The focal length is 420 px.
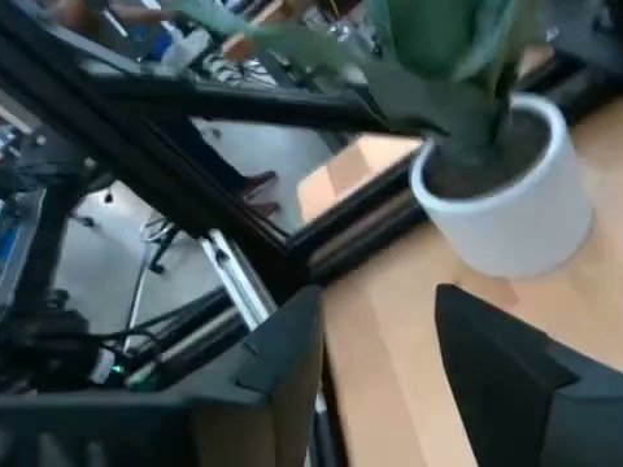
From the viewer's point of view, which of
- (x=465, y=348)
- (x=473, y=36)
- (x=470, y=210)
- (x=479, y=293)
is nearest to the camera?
(x=465, y=348)

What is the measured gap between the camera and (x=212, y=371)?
63 millimetres

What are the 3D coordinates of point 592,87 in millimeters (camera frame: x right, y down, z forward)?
(206, -107, 290)

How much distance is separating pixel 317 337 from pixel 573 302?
0.672 feet

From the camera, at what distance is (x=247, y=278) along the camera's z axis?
1.031ft

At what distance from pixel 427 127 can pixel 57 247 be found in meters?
0.424

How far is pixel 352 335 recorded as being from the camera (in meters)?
0.318

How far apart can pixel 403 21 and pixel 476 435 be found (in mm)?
158

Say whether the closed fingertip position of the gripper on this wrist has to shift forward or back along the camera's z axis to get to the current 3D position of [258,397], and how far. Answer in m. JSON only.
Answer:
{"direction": "back", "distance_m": 0.053}

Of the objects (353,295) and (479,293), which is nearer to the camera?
(479,293)

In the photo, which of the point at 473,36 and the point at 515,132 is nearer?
the point at 473,36

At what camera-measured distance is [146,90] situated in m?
0.252

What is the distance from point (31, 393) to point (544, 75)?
52.3cm

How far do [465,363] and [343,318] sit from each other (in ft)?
0.822

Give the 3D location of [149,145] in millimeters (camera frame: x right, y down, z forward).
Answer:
(-99, -54, 268)

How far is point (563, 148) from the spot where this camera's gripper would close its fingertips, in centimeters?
16.6

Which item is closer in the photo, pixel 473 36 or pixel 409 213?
pixel 473 36

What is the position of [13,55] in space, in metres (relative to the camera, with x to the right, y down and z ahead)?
(-0.152, -0.092, 0.228)

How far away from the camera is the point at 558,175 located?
21.2cm

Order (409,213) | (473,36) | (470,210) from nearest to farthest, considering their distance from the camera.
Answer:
(473,36) < (470,210) < (409,213)

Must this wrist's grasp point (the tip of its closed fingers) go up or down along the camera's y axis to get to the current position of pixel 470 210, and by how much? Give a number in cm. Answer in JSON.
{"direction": "up", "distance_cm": 3.1}

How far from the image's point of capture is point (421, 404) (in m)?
0.251

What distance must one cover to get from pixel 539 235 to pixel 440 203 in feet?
0.199

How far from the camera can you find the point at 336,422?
0.282 metres

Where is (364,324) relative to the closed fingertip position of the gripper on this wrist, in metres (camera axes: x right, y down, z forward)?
(0.021, 0.051, 0.209)

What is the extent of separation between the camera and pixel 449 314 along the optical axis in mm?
95

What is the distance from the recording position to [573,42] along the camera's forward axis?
31.9 cm
